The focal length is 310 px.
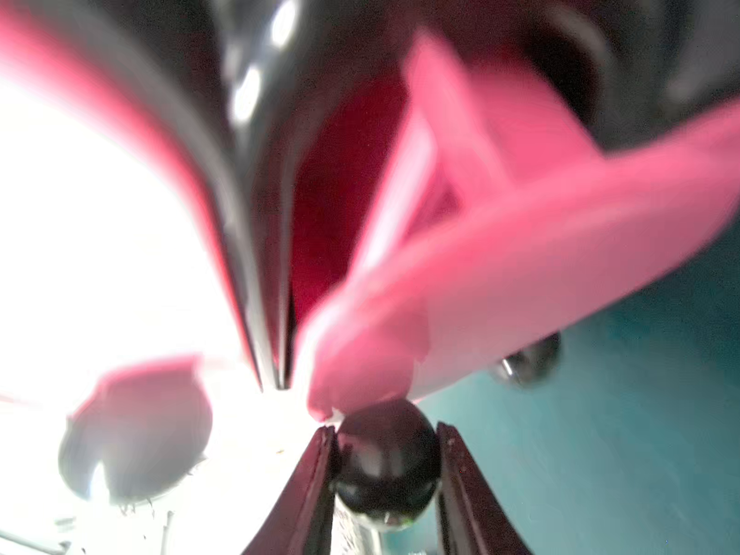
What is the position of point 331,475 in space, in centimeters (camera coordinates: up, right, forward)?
(-4.6, -0.9, 7.9)

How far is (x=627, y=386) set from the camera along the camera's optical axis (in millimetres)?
114

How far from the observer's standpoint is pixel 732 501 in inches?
3.56

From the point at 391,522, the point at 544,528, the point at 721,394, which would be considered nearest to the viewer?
the point at 391,522

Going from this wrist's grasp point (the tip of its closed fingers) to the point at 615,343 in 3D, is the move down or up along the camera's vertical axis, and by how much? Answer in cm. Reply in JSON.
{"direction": "up", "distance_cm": 2.5}

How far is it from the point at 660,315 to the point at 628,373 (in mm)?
24

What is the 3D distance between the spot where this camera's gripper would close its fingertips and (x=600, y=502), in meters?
0.104

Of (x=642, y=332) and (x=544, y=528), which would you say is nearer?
(x=642, y=332)

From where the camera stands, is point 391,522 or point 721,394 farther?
point 721,394

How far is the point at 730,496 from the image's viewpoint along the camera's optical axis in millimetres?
91

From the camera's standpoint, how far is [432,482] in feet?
0.241

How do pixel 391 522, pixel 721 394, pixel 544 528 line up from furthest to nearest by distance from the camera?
pixel 544 528 → pixel 721 394 → pixel 391 522

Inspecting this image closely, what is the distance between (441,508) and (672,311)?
0.096 m

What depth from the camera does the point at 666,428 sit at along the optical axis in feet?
0.341

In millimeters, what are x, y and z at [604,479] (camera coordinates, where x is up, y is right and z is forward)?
(-76, 95, 125)

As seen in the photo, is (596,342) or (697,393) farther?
(596,342)

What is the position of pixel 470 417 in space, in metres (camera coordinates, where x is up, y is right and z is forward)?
(-0.085, 0.066, 0.204)

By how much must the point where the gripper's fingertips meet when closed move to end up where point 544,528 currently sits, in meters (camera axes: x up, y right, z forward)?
(-0.068, 0.084, 0.059)

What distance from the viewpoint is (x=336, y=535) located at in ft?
0.271

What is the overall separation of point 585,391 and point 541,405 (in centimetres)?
2.6

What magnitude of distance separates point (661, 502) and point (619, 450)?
0.017 m

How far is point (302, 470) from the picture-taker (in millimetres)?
69

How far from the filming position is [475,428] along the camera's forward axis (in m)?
0.200

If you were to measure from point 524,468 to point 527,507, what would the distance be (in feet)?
0.063

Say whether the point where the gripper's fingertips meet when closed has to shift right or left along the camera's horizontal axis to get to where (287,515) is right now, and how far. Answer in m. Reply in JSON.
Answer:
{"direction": "left", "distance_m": 0.018}

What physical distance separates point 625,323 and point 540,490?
0.094 m

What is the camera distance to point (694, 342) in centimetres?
9.5
